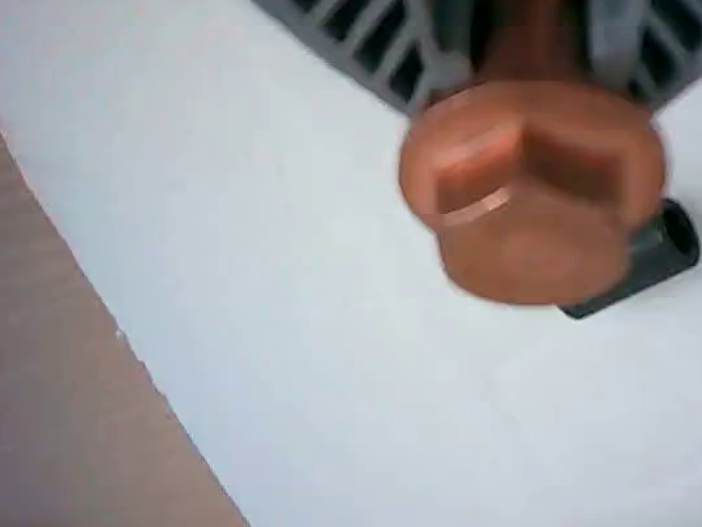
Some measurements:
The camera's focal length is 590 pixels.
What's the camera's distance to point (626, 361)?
It's roughly 26.1 centimetres from the lens.
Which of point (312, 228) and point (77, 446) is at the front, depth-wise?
The nearer one is point (77, 446).
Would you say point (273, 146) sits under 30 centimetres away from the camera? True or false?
true
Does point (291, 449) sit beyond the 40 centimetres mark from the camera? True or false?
false
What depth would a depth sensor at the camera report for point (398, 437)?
I'd say 23.4 centimetres.
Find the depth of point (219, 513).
Point (219, 513) sits about 20.7 centimetres away.
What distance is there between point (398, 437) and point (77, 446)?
Straight line: 11.5 centimetres.
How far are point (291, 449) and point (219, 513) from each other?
approx 3.2 centimetres
